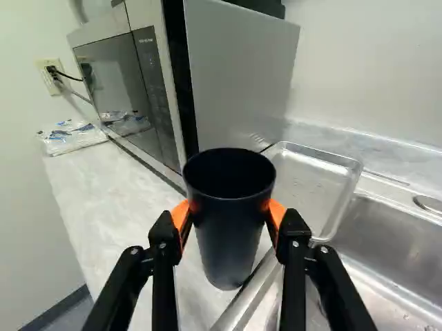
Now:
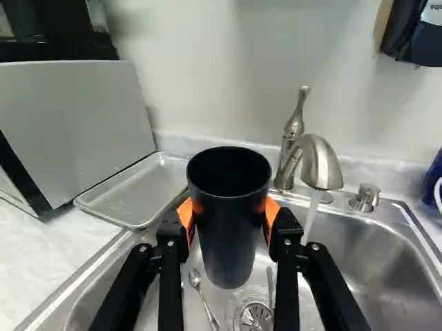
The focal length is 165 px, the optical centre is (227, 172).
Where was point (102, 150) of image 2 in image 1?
[248, 129]
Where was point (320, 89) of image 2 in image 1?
out of view
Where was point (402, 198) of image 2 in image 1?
out of view
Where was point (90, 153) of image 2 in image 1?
[240, 131]
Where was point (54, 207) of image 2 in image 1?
hidden
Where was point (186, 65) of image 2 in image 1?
[368, 31]
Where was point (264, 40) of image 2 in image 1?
out of view
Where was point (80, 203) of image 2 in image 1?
hidden
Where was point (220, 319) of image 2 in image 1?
out of view
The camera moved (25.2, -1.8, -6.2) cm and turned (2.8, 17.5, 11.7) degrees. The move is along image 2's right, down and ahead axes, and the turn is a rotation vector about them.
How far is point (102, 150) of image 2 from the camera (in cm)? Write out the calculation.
Same point in image 1: (248, 129)
Lens distortion: small
Without the rotation = (248, 129) rotated by (-2.8, -17.5, -11.7) degrees = (189, 139)
Disparity in x = 189 − 102 = 87 px
Pixels from centre = 189 − 227 = -38 px
Depth = (focal length × move right − pixels from centre × move ahead) ÷ disparity = (165 × 25.2 − (-38) × (-6.2)) ÷ 87 = (4158 − 235.6) ÷ 87 = 3922.4 ÷ 87 = 45.1 cm
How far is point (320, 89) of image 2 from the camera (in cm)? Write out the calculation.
Same point in image 1: out of view, so can't triangulate
Depth by eye ≈ 42.0 cm
